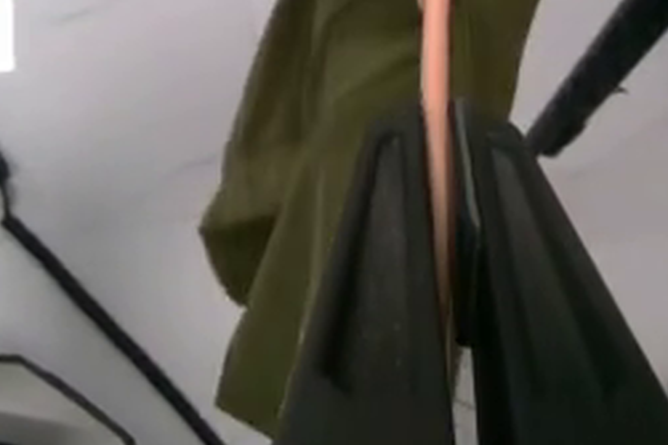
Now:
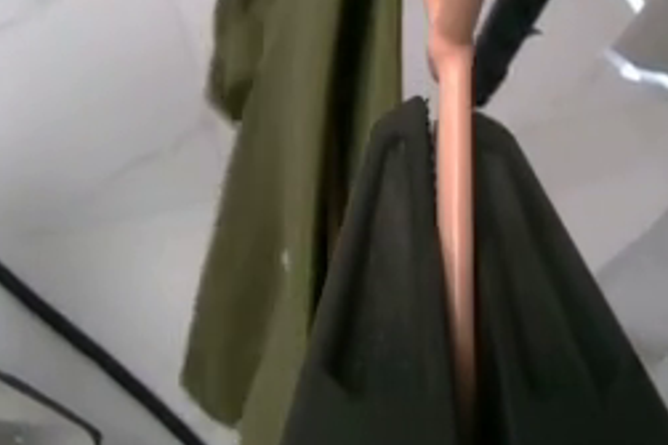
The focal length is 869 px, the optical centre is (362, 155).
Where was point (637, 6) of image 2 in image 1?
out of view
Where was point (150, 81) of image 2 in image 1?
[215, 84]
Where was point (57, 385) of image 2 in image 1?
[94, 381]
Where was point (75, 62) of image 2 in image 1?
[144, 58]
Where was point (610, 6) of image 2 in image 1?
out of view
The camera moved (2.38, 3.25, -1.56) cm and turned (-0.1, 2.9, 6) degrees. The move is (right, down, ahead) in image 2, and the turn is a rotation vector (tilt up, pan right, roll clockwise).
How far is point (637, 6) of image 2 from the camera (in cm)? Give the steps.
Match in image 1: out of view, so can't triangulate
Depth by eye ~ 160.8 cm
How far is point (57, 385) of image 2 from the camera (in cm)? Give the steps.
Match in image 1: (94, 381)
Lens distortion: small
Without the rotation = (94, 381) rotated by (0.1, -2.9, -6) degrees = (71, 413)
Shift in y = 413 - 385 = 28 px
Pixels from centre = 413 - 155 = 258 px
Depth = (focal length * move down - pixels from centre * move ahead) / shift = (869 * 3.25 - 258 * (-1.56)) / 28 = (2824.25 - (-402.48)) / 28 = 3226.73 / 28 = 115.2 cm
